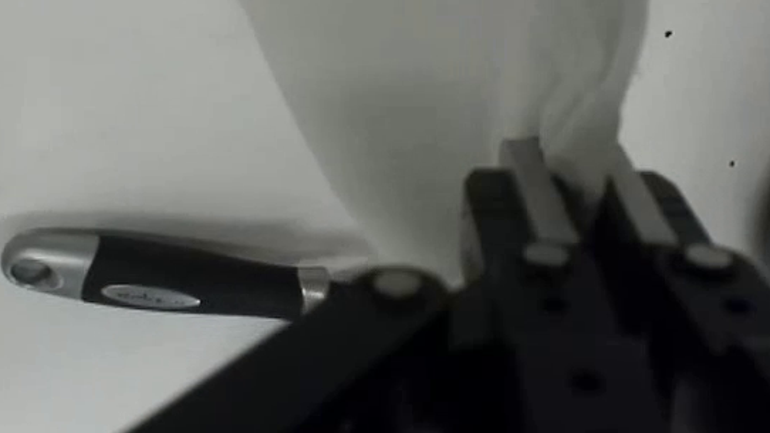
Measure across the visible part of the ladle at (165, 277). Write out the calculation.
True span ≈ 3.1 cm
Edges: (161, 313), (170, 235)
Apparent span = √((170 - 161)² + (313 - 235)²) = 79 px
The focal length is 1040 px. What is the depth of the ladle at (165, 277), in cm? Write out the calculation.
Depth = focal length × true span / apparent span = 1040 × 3.1 / 79 = 40.8 cm
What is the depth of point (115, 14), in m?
0.370
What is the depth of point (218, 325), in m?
0.471
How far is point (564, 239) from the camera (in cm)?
13.6
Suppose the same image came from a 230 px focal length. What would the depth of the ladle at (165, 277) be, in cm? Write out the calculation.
Depth = focal length × true span / apparent span = 230 × 3.1 / 79 = 9.0 cm
